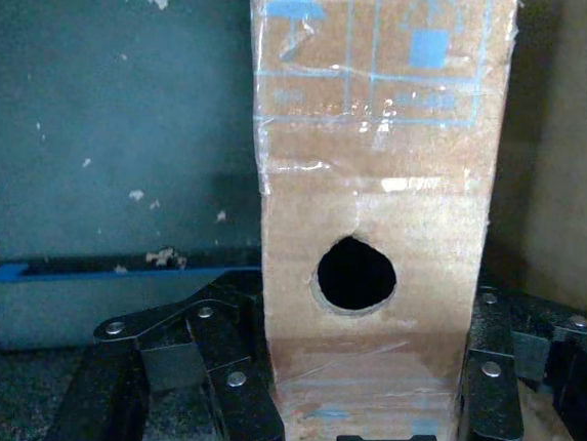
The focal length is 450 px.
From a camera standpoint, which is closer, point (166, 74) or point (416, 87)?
point (416, 87)

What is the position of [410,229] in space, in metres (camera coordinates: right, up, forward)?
(0.026, -0.002, 0.097)

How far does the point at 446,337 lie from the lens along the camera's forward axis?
10.5 cm

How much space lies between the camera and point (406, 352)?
10.7 cm

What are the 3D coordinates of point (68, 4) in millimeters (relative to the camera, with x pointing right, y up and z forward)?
(-97, 93, 204)

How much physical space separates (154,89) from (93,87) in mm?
26

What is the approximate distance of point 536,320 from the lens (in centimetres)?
10.8

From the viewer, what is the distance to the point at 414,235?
98 millimetres

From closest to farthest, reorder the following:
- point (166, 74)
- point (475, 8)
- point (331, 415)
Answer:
point (475, 8) < point (331, 415) < point (166, 74)

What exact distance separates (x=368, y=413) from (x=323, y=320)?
30 millimetres

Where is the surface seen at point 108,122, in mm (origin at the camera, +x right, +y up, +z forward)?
(-86, 46, 219)

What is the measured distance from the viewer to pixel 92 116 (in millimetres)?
218

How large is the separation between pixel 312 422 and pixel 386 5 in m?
0.10

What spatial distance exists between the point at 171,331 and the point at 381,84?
0.08m

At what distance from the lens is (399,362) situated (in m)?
0.11

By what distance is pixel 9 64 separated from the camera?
0.21 meters

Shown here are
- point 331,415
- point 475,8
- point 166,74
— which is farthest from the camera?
point 166,74

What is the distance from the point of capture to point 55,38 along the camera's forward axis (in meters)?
0.21

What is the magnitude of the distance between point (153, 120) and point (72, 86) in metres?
0.04

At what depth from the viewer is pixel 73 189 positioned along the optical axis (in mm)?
226
